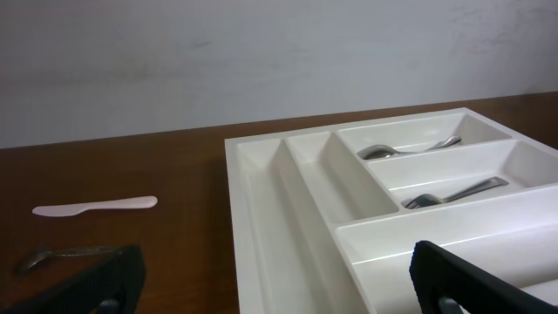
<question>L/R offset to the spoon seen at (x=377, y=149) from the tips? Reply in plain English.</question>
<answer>Roughly 16.1 centimeters to the right for the spoon seen at (x=377, y=149).</answer>
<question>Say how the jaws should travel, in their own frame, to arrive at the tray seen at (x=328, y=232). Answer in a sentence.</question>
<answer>Move 4.6 centimeters to the right, 10.9 centimeters down and 13.9 centimeters forward.</answer>
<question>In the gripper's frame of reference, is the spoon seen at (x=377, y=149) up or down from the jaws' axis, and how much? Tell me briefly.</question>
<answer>Go 12.2 centimeters down.</answer>
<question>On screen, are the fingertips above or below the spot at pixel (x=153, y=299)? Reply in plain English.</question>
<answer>The fingertips appear above the spot at pixel (x=153, y=299) in the shot.</answer>
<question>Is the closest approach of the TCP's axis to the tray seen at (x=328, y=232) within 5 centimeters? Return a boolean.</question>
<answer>False</answer>
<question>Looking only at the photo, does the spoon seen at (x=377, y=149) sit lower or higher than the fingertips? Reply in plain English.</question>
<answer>The spoon seen at (x=377, y=149) is higher in the photo.</answer>
